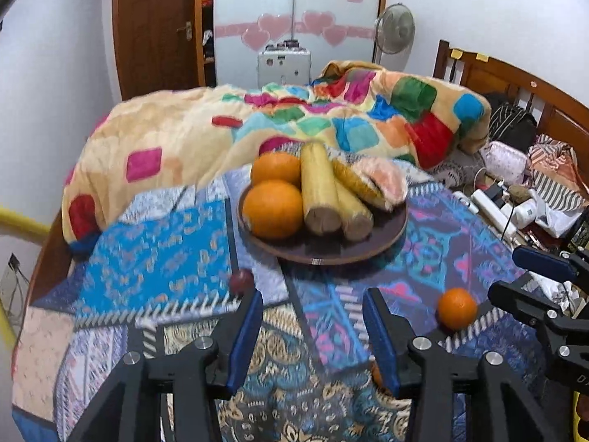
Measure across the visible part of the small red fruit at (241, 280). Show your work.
Real span ≈ 2.5 cm
Edge pixels: (229, 290), (252, 273)
Span in pixels = √((252 − 229)² + (290 − 273)²) = 29 px
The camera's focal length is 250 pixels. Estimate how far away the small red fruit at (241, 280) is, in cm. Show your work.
Depth = focal length × real span ÷ span in pixels = 250 × 2.5 ÷ 29 = 21.6 cm
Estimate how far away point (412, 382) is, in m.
0.061
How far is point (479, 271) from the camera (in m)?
0.235
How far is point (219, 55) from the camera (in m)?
1.495
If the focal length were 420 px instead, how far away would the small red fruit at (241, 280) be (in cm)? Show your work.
Depth = focal length × real span ÷ span in pixels = 420 × 2.5 ÷ 29 = 36.2 cm
